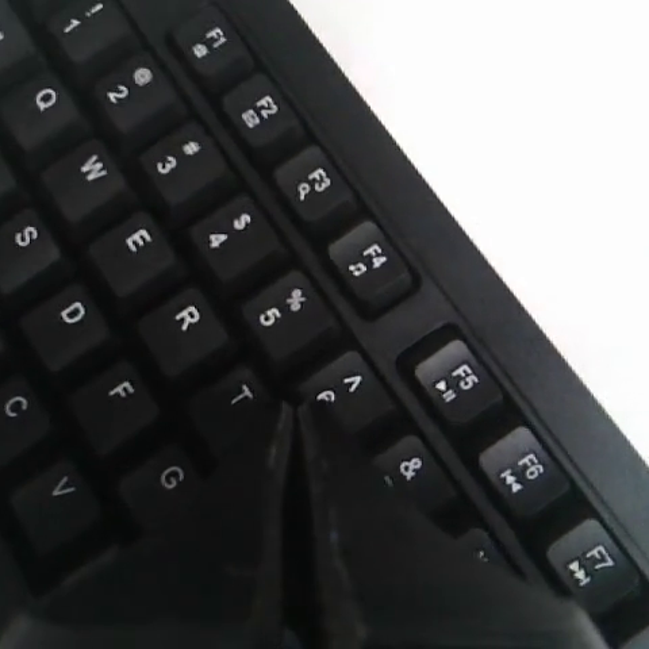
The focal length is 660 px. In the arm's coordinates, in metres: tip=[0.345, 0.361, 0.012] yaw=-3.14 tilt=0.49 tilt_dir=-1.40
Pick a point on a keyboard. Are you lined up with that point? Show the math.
Keyboard: at (143, 229)
Where the gripper would land: (296, 480)
Gap right in the picture ≈ -0.031 m
Gap up in the picture ≈ 0.049 m
Picture right, in the arm's axes = (cos(yaw), sin(yaw)) = (cos(-3.14), sin(-3.14)) = (-1.000, -0.002)
Picture up, in the arm's axes = (-sin(yaw), cos(yaw)) = (0.002, -1.000)
Move = gap right × picture right + gap up × picture up = -0.031 × (-1.000, -0.002) + 0.049 × (0.002, -1.000) = (0.031, -0.049) m
New position = tip + move = (0.345, 0.361) + (0.031, -0.049) = (0.376, 0.312) m
Length of the move = √(0.031² + (-0.049)²) = 0.058 m
Lined up (within 0.02 m)? 0.058 ≥ 0.02, so no
